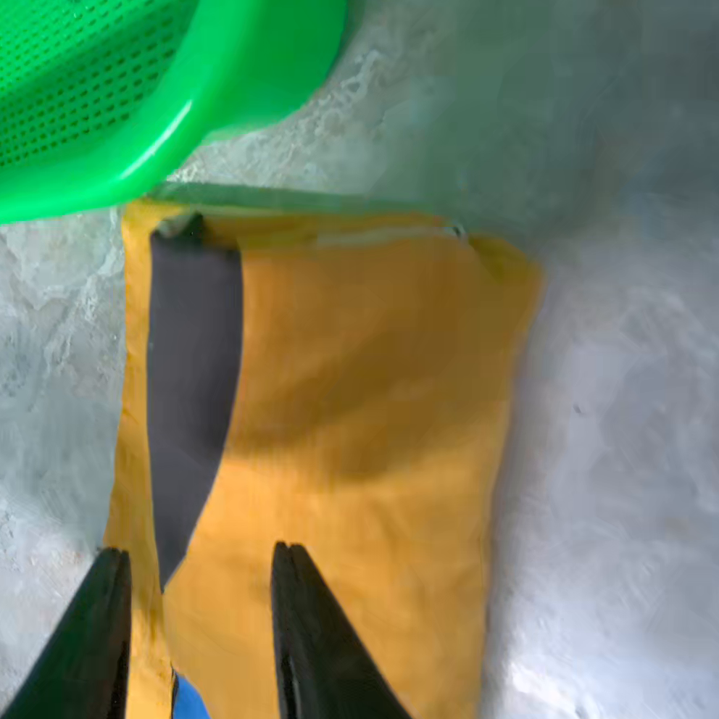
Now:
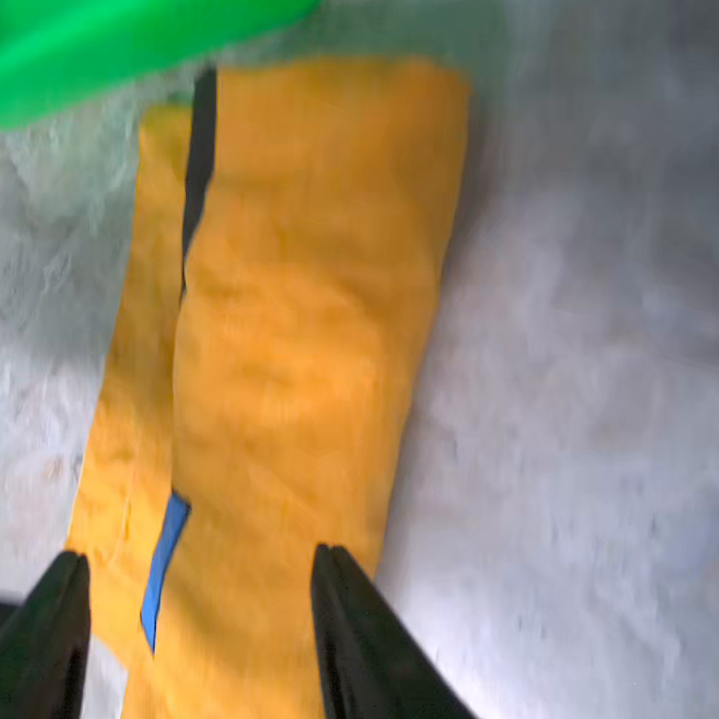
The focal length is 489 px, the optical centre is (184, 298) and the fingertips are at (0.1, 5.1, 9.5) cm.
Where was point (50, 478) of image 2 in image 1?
[72, 562]
